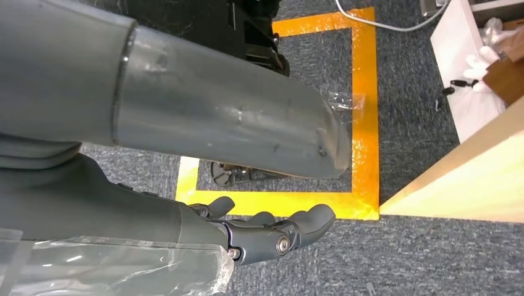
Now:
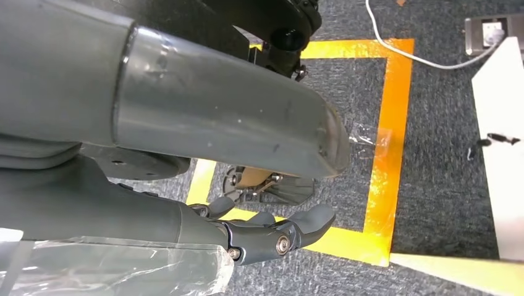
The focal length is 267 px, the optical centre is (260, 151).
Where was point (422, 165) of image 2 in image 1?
[397, 122]
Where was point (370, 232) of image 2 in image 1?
[358, 191]
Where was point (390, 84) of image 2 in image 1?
[357, 52]
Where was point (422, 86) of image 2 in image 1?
[387, 49]
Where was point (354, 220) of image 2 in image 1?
[342, 182]
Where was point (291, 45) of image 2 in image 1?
[263, 12]
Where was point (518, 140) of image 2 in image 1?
[477, 81]
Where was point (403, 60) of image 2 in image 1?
[366, 28]
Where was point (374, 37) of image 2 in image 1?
[337, 10]
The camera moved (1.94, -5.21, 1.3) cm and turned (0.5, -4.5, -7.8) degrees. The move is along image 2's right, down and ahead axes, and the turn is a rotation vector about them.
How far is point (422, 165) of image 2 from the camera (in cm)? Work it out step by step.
Same point in image 1: (397, 122)
Lens distortion: small
Corrected for the turn = (397, 122) rotated by (-0.5, 4.5, 7.8) degrees = (427, 144)
Parallax in y = 144 - 165 = -21 px
Pixels from centre = 144 - 151 = -7 px
Depth = (focal length * move down - pixels from centre * move ahead) / parallax = (267 * (-5.21) - (-7) * 1.3) / (-21) = (-1391.07 - (-9.1)) / (-21) = -1381.97 / (-21) = 65.8 cm
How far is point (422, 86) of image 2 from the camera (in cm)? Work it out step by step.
Same point in image 1: (387, 49)
Lens distortion: small
Corrected for the turn = (387, 49) rotated by (-0.5, 4.5, 7.8) degrees = (427, 68)
Parallax in y = 68 - 86 = -18 px
Pixels from centre = 68 - 151 = -83 px
Depth = (focal length * move down - pixels from centre * move ahead) / parallax = (267 * (-5.21) - (-83) * 1.3) / (-18) = (-1391.07 - (-107.9)) / (-18) = -1283.17 / (-18) = 71.3 cm
